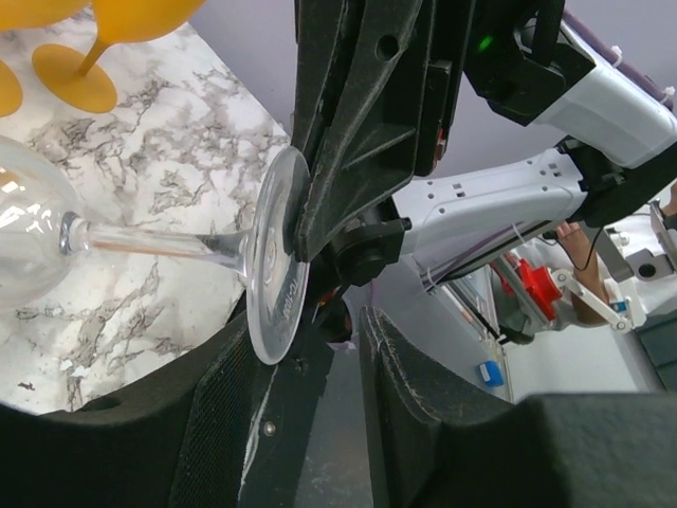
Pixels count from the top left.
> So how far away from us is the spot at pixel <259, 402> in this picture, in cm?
~39.8 centimeters
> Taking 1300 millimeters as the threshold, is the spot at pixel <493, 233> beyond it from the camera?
No
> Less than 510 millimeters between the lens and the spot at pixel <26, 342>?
Yes
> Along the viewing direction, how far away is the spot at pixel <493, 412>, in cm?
~6.5 centimeters
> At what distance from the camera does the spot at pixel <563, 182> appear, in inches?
~17.7 inches
